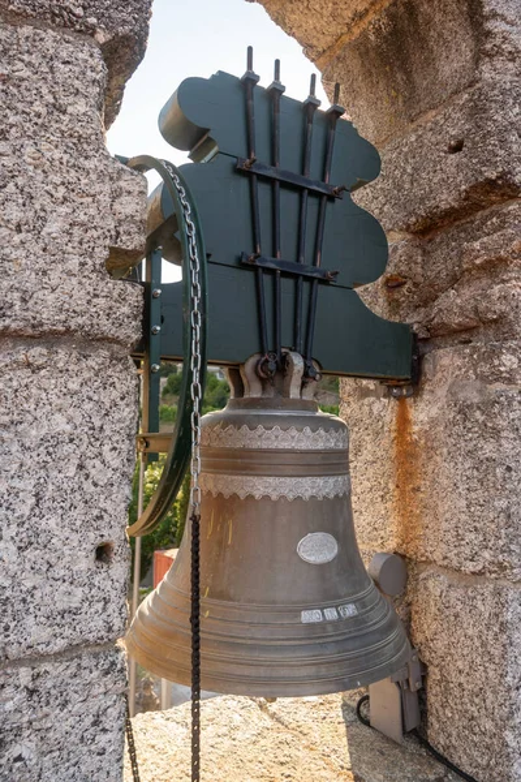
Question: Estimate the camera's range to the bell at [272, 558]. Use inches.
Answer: 83 in

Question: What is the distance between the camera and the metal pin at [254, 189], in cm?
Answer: 229 cm

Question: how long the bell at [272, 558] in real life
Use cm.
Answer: 81 cm

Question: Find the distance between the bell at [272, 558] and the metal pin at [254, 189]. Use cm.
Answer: 93 cm

